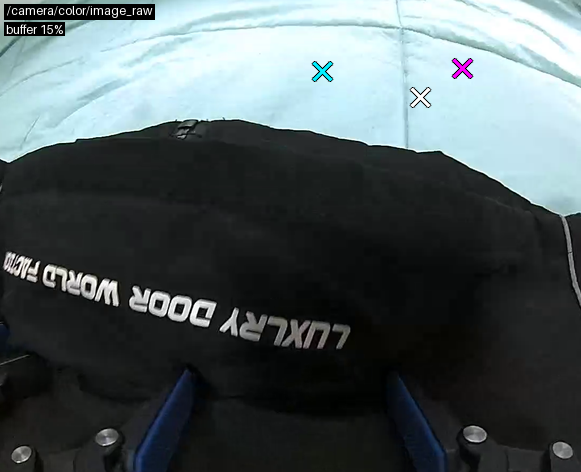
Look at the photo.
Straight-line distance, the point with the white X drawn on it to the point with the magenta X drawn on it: 0.089m.
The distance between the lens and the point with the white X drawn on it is 0.250m.
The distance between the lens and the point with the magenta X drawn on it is 0.272m.
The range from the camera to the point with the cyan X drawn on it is 0.275m.
